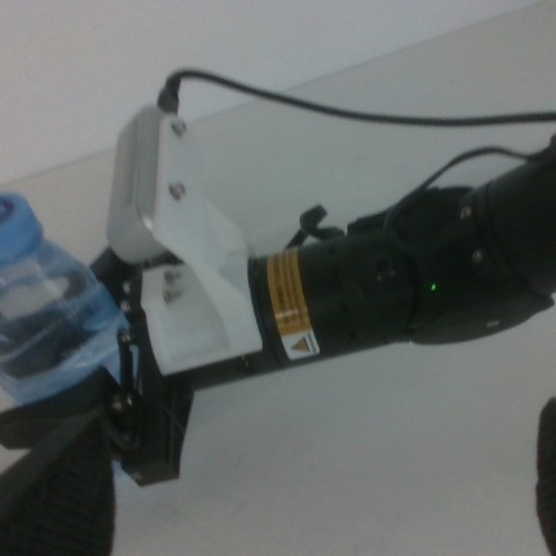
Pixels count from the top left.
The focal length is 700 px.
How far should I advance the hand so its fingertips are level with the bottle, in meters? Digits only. 0.169
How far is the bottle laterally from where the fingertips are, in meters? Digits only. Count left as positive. 0.113
